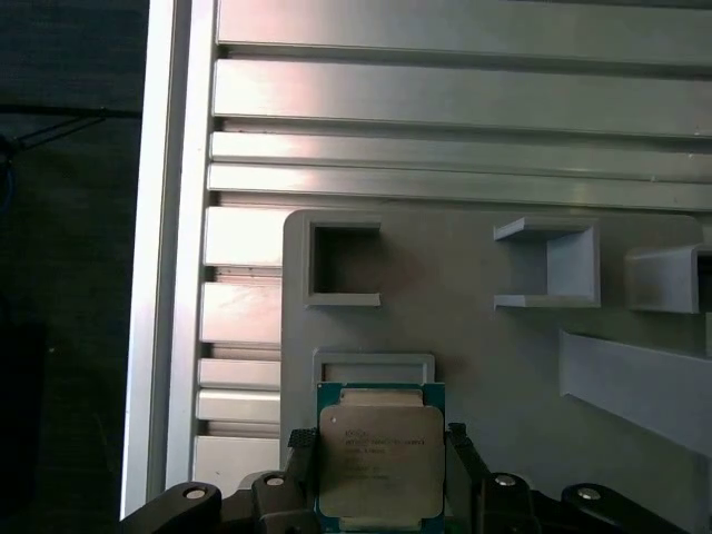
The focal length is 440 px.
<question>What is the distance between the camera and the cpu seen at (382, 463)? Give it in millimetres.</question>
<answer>149 mm</answer>
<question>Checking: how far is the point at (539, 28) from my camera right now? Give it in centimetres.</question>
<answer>23.8 cm</answer>
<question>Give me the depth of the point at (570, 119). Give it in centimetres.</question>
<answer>23.6 cm</answer>
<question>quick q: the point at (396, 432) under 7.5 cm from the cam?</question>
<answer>No</answer>
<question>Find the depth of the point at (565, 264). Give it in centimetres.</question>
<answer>20.6 cm</answer>
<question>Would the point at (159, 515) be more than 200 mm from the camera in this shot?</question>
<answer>No</answer>
